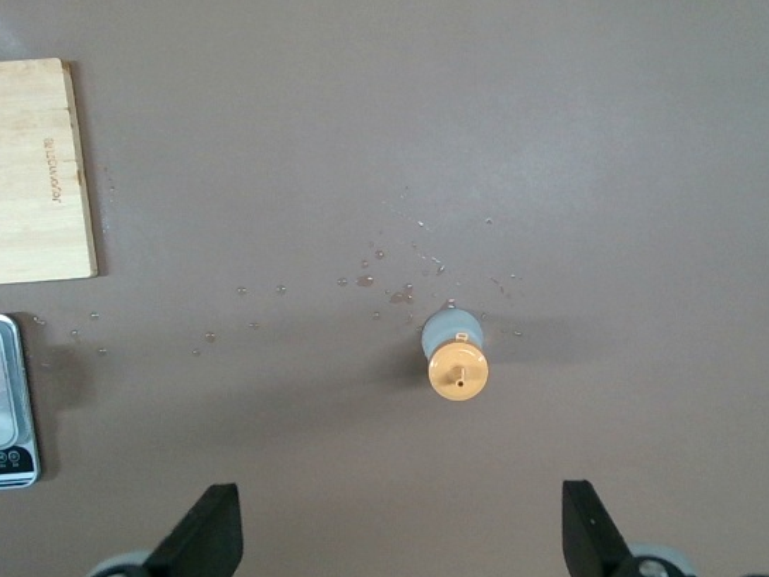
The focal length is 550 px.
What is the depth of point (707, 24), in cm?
60.7
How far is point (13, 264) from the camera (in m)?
0.608
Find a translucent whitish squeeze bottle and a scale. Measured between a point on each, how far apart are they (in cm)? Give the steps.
Translucent whitish squeeze bottle: pixel (453, 333), depth ≈ 52.4 cm
Scale: pixel (10, 449), depth ≈ 62.1 cm
Difference across the image ≈ 52.6 cm
Depth difference = 62.1 - 52.4 = 9.7 cm
Straight-line distance = sqrt(difference across the image^2 + depth difference^2) = sqrt(52.6^2 + 9.7^2) = 53.5 cm
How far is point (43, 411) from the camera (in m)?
0.643
